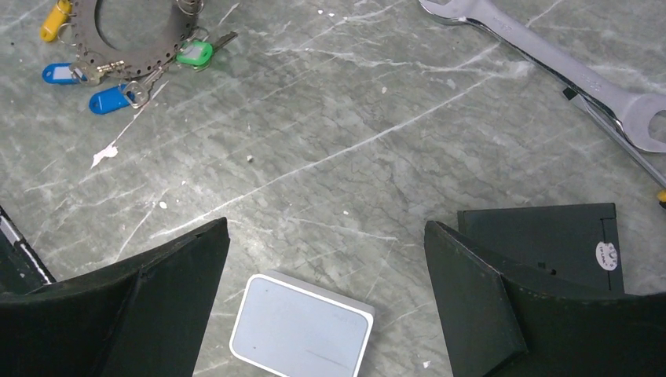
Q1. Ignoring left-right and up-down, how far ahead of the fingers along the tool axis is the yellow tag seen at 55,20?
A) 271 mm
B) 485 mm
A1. A

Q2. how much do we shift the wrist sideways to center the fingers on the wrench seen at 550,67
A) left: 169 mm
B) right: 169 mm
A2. B

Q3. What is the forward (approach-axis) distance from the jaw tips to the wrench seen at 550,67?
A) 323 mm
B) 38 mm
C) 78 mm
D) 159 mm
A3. D

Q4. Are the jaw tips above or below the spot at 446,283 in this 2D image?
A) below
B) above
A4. B

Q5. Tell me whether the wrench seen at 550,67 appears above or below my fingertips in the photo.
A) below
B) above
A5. B

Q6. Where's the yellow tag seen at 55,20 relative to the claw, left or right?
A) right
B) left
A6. B

